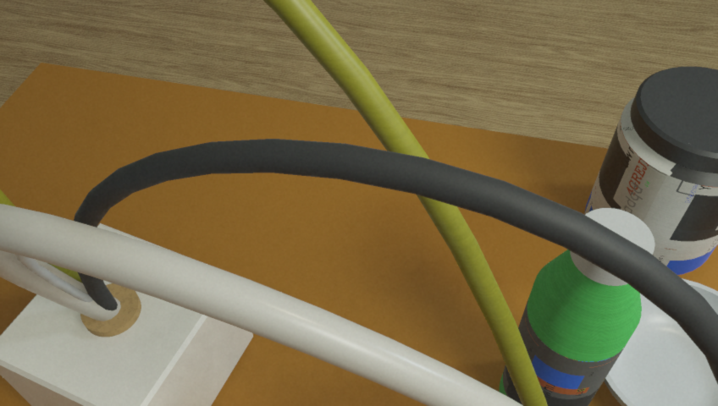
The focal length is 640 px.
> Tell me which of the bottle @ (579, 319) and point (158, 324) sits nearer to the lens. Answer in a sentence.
The bottle @ (579, 319) is closest.
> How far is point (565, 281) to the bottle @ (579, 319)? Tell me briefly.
~1.7 centimetres
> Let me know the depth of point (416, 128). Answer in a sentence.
The camera is 52.3 centimetres from point (416, 128).
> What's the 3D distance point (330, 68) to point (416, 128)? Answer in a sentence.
It's about 35.8 centimetres.
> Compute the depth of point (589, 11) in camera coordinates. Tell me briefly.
169.0 centimetres from the camera.
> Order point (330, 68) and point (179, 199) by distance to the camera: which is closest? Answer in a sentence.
Point (330, 68) is closer to the camera.
